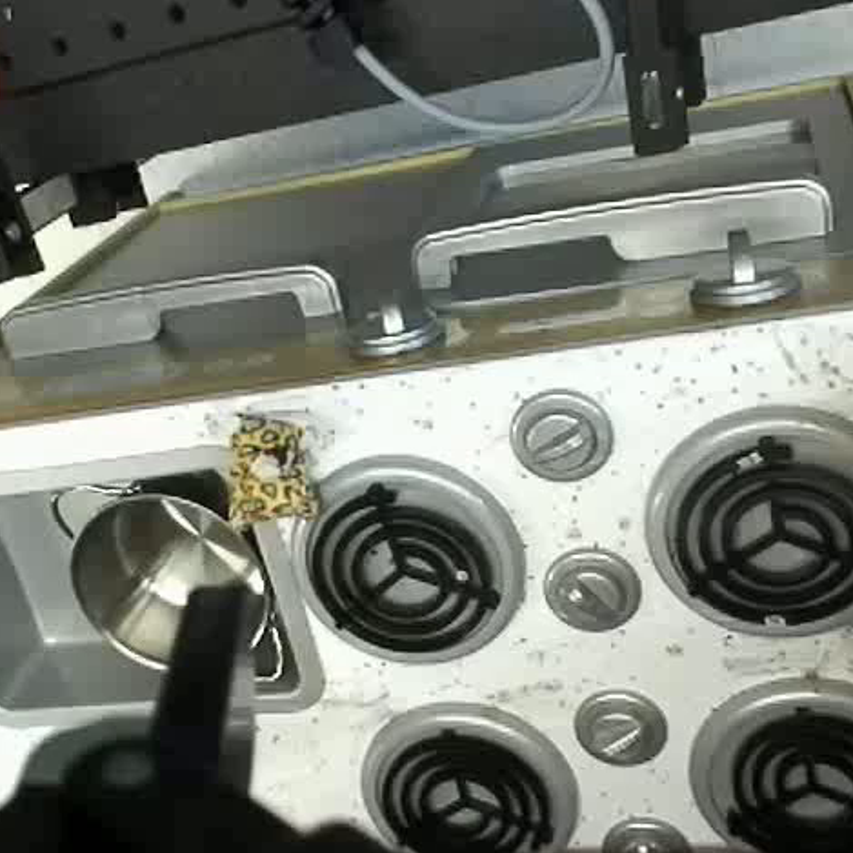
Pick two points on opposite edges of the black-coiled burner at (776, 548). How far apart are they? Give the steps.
Real span ≈ 9.1 cm
Opposite edges: (740, 618), (820, 467)
Span in pixels = √((820 - 740)² + (618 - 467)²) = 171 px
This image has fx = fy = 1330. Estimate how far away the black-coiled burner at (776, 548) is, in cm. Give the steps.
Distance from the camera = focal length × real span / span in pixels = 1330 × 9.1 / 171 = 70.8 cm
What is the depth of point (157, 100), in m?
0.537
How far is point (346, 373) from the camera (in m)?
0.726
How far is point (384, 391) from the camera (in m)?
0.718
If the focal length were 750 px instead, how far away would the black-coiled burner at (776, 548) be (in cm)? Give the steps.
Distance from the camera = focal length × real span / span in pixels = 750 × 9.1 / 171 = 39.9 cm
